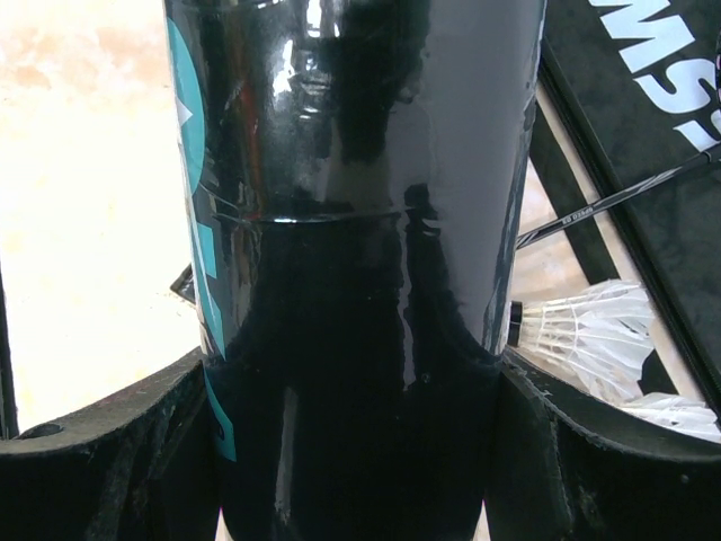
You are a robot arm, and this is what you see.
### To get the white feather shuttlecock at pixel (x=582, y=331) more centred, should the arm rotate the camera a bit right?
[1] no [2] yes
[2] yes

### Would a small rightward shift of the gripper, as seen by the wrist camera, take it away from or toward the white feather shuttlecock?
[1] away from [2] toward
[2] toward

